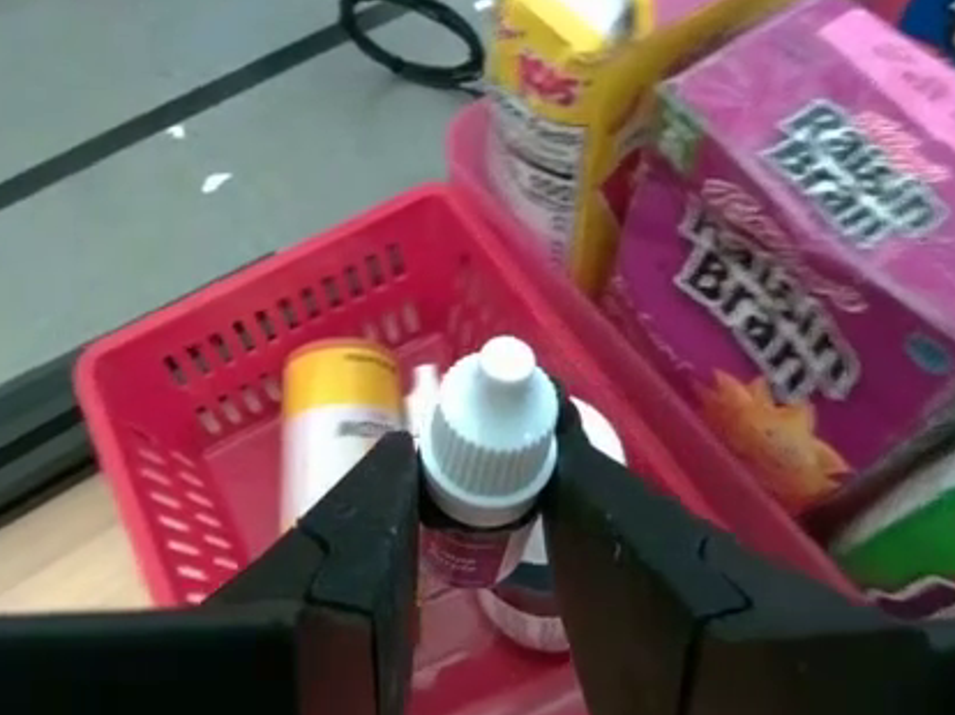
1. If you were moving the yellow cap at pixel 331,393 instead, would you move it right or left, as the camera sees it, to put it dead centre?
Right.
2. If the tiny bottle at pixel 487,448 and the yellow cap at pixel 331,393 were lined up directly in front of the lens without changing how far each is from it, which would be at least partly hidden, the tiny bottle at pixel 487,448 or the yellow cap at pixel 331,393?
The yellow cap.
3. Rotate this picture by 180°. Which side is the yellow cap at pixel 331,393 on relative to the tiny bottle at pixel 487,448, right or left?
Right.
